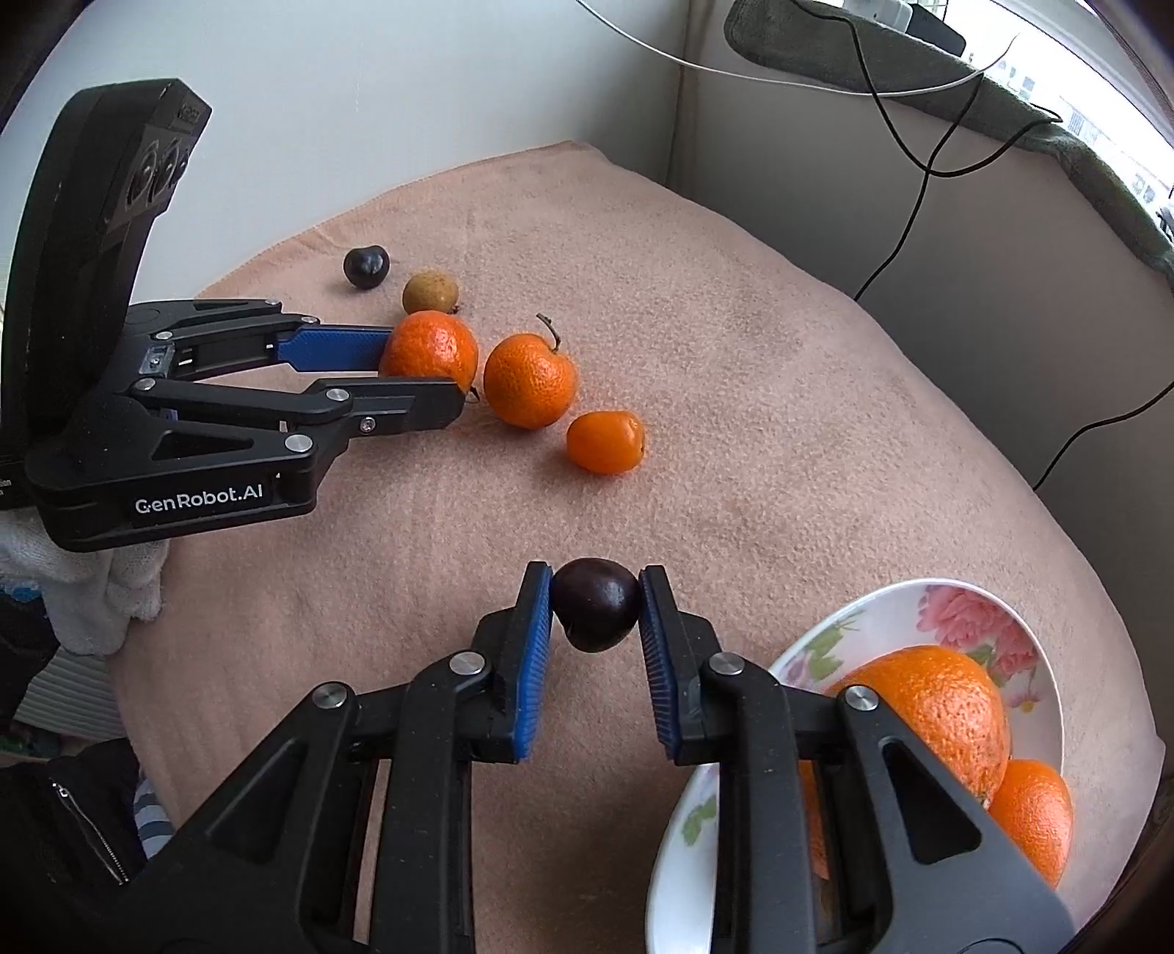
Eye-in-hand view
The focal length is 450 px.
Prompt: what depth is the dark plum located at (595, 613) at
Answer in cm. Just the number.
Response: 10.9

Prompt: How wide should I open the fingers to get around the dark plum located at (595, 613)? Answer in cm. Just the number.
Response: 2.3

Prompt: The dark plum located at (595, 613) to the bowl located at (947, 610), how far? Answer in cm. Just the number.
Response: 12.4

